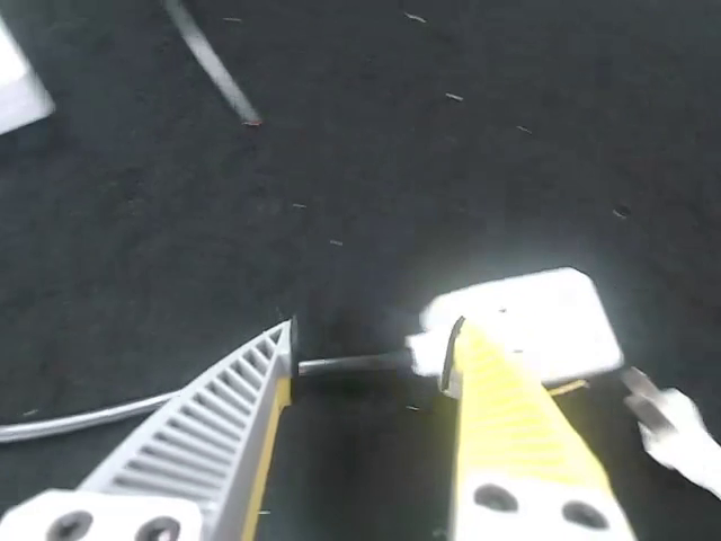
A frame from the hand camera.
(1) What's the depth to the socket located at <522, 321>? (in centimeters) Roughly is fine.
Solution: about 15 cm
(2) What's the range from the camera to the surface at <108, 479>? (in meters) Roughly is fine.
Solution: about 0.08 m
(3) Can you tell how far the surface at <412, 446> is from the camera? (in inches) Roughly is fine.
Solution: about 6 in
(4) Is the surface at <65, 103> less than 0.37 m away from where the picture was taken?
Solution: yes
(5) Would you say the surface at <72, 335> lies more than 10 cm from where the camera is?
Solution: yes
